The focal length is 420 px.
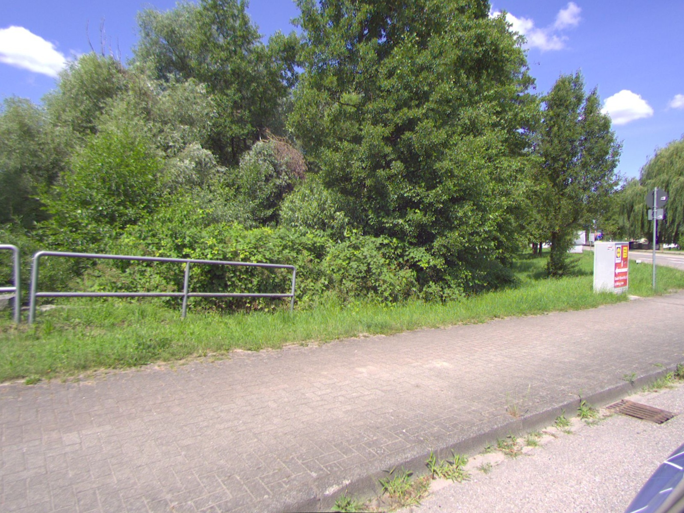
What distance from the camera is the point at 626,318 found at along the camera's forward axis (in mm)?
8159

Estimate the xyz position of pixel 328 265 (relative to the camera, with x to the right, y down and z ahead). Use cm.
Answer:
(-31, 19, 949)

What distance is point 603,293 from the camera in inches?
429

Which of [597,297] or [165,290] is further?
[597,297]

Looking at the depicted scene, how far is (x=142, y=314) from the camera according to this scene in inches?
247

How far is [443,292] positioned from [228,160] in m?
22.2

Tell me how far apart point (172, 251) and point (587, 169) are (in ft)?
67.4

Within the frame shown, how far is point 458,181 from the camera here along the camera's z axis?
11.2 meters

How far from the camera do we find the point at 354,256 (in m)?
9.82

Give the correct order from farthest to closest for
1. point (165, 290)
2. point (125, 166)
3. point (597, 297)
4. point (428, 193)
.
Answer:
point (125, 166), point (428, 193), point (597, 297), point (165, 290)

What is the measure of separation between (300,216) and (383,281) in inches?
150

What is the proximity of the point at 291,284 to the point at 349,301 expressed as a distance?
129 centimetres

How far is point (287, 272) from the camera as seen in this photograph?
359 inches

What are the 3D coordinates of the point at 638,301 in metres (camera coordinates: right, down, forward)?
(7.23, 1.05, 10.46)

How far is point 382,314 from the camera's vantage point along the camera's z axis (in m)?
6.68

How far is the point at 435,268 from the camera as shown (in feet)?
38.8

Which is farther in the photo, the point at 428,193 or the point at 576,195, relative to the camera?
the point at 576,195

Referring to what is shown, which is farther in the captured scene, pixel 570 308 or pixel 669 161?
pixel 669 161

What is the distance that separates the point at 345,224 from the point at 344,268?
7.70ft

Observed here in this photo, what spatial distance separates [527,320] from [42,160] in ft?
80.2

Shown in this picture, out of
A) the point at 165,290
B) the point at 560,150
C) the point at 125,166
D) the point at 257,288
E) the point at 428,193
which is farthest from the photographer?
the point at 560,150

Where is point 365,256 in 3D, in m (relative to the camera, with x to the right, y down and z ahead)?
(0.56, 0.00, 10.02)

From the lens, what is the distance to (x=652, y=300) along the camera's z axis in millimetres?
10741
